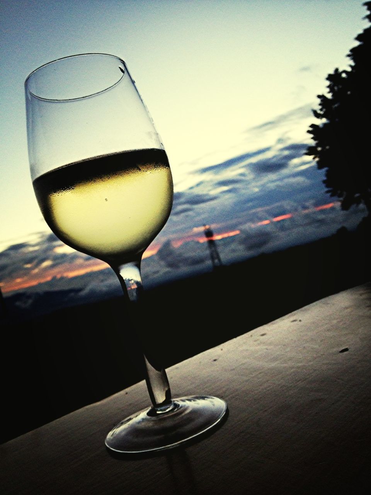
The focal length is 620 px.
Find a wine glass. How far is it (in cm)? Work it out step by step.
Position in the image: (111, 208)
Edges: (69, 56), (173, 445)
Span in the image = √((173 − 69)² + (445 − 56)²) = 403 px
Actual span ≈ 20.3 cm
Distance = focal length × actual span ÷ span in the image = 620 × 20.3 ÷ 403 = 31.2 cm
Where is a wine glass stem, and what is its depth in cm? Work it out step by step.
Position in the image: (136, 318)
Edges: (124, 264), (164, 411)
Span in the image = √((164 − 124)² + (411 − 264)²) = 152 px
Actual span ≈ 7.6 cm
Distance = focal length × actual span ÷ span in the image = 620 × 7.6 ÷ 152 = 31.0 cm
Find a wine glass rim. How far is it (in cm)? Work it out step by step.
Position in the image: (65, 58)
Edges: (25, 86), (125, 65)
Span in the image = √((125 − 25)² + (86 − 65)²) = 102 px
Actual span ≈ 5.2 cm
Distance = focal length × actual span ÷ span in the image = 620 × 5.2 ÷ 102 = 31.6 cm
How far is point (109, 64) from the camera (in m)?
0.332
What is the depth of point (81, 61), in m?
0.334
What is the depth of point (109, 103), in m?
0.315
